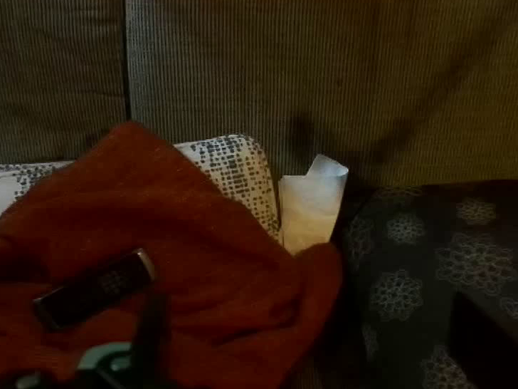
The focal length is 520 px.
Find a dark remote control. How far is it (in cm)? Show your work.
Location: (77, 300)
Edges: (40, 319), (150, 261)
Size in pixels = sqrt((150 - 40)**2 + (319 - 261)**2) = 124 px
Actual size ~ 15.6 cm
Depth = focal length * actual size / size in pixels = 520 * 15.6 / 124 = 65.4 cm
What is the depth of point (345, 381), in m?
0.782
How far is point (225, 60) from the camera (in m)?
0.736
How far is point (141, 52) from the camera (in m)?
0.742
